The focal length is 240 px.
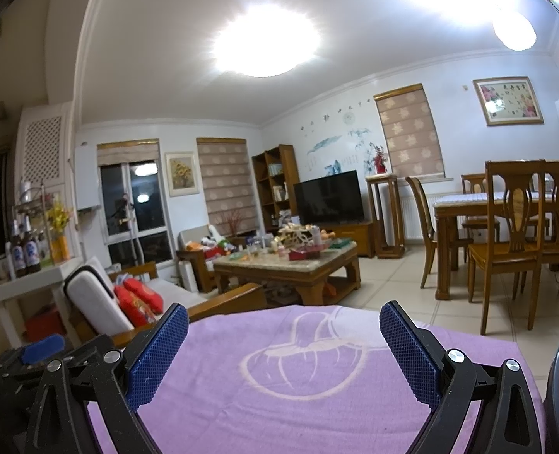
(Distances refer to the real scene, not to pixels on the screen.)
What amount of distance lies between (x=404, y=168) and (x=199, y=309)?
3299 millimetres

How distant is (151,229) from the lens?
3357 millimetres

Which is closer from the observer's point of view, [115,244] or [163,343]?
[163,343]

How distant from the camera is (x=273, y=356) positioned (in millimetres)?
287

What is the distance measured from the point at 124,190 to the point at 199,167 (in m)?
1.372

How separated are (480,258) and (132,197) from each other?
13.498 ft

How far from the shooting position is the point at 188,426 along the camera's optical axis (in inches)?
6.55

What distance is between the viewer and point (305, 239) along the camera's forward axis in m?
2.270

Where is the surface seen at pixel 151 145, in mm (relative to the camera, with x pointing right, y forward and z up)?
(-2093, 3378, 1370)

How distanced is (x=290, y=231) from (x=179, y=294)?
1254 millimetres

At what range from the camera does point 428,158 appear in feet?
9.298

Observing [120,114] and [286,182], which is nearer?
[120,114]

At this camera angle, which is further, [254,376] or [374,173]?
[374,173]

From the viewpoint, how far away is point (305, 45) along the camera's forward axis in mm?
2292

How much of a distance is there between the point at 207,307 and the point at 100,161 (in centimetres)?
329.9

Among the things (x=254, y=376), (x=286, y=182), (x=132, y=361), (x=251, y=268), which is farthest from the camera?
(x=286, y=182)

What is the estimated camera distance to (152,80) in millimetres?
2343

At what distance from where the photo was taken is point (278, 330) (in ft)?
1.162

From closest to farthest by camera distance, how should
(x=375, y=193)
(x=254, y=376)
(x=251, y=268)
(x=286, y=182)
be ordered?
1. (x=254, y=376)
2. (x=251, y=268)
3. (x=375, y=193)
4. (x=286, y=182)

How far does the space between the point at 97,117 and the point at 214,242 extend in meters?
2.815

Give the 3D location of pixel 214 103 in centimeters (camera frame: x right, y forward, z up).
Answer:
(-108.2, 353.5, 206.8)

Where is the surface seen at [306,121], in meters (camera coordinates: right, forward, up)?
(0.494, 4.127, 1.952)

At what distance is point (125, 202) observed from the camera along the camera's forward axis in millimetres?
3073
